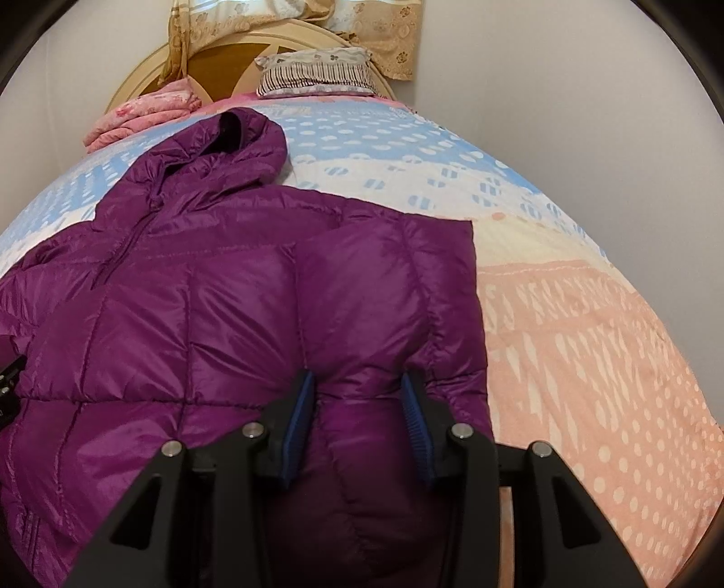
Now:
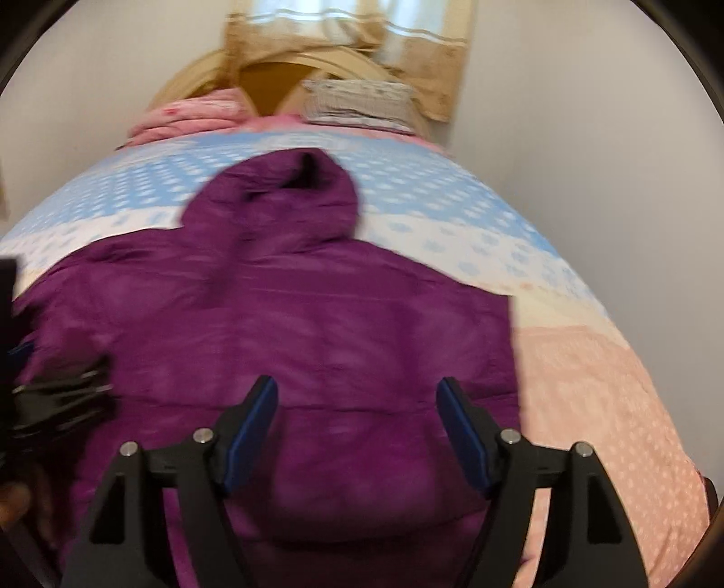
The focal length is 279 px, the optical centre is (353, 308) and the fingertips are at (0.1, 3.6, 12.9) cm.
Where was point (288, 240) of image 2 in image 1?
[191, 199]
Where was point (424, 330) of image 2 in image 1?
[327, 277]
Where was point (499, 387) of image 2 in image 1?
[446, 348]
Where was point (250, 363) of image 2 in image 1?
[110, 345]
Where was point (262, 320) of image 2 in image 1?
[135, 291]
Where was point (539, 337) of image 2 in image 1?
[522, 275]
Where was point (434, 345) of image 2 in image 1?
[338, 293]
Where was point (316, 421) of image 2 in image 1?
[174, 417]
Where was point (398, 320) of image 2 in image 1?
[288, 267]
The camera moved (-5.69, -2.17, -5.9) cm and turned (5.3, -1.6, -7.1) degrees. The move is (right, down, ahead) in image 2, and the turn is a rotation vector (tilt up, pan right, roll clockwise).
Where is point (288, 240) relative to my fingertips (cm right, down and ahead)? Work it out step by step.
In image 1: (191, 199)
Lens distortion: too large to triangulate
Depth by eye: about 26.9 cm
Right of the camera: about -6.5 cm
Down from the camera: about -6.8 cm
Offset = (right, down, depth) - fingertips = (-6.5, -6.8, 26.9) - (0.1, 3.6, 12.9) = (-6.6, -10.4, 14.0) cm
Is that point where the fingertips would close? no
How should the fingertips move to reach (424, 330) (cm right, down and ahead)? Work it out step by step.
In image 1: (327, 277)
Lens distortion: small
Without the rotation = (327, 277) rotated by (-5.3, 1.6, 7.1) degrees = (337, 300)
Parallax in x = 337 - 424 = -87 px
Pixels from centre = 337 - 353 = -16 px
Depth = (focal length * move right - pixels from centre * move ahead) / parallax = (279 * (-5.69) - (-16) * (-5.9)) / (-87) = (-1587.51 - 94.4) / (-87) = -1681.91 / (-87) = 19.3 cm
Right of the camera: about 5.1 cm
Down from the camera: about 1.6 cm
Offset = (right, down, depth) - fingertips = (5.1, 1.6, 19.3) - (0.1, 3.6, 12.9) = (5.0, -2.0, 6.4) cm
Is that point where the fingertips would close? no
